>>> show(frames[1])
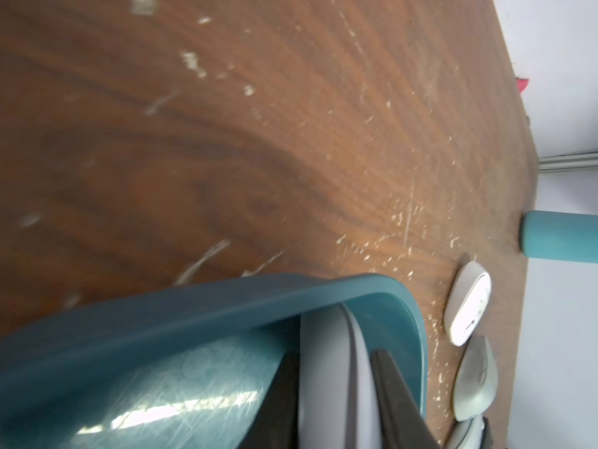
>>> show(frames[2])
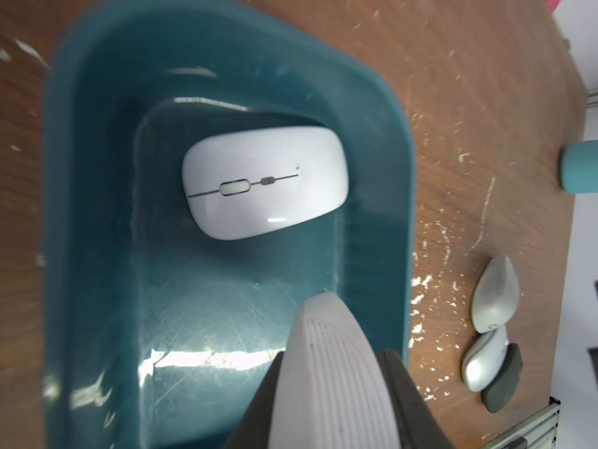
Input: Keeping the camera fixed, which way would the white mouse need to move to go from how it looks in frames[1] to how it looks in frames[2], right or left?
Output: left
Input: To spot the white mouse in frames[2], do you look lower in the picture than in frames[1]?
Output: no
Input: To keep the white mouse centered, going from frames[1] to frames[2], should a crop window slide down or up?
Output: up
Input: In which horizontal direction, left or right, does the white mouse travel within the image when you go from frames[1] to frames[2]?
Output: left
